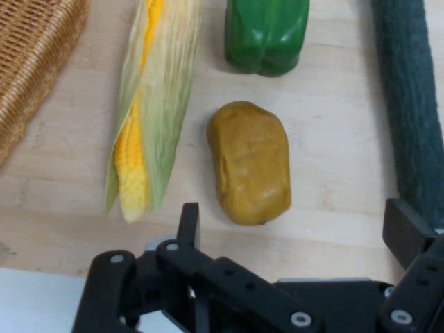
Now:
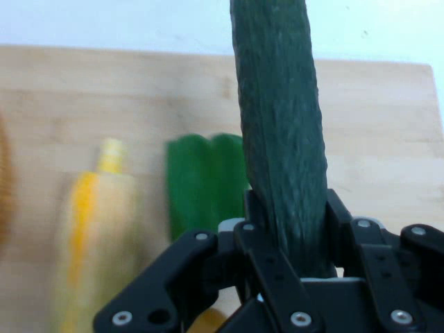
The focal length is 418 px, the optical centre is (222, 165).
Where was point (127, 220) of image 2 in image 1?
[195, 31]
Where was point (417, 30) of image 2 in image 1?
out of view
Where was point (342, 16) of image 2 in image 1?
out of view
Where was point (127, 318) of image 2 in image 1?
on the gripper
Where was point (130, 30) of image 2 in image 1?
out of view
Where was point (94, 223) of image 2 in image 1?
[168, 24]
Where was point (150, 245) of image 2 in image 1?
[209, 67]
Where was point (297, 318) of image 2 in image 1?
on the gripper
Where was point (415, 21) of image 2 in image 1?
out of view
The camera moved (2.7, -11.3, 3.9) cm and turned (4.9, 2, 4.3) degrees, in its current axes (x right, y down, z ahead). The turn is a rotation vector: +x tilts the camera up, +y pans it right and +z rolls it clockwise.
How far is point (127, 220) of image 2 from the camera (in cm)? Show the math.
Match in image 1: (195, 31)
Lens distortion: small
Corrected for the turn = (195, 31) rotated by (-4.9, -2, -4.3) degrees = (173, 72)
Disparity in y = 72 − 220 = -148 px
Pixels from centre = 72 − 165 = -93 px
Depth = (focal length × move down − pixels from centre × move ahead) / disparity = (418 × (-11.3) − (-93) × 3.9) / (-148) = (-4723.4 − (-362.7)) / (-148) = -4360.7 / (-148) = 29.5 cm
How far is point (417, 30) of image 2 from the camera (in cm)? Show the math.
Match in image 1: out of view, so can't triangulate
Depth ≈ 41.0 cm
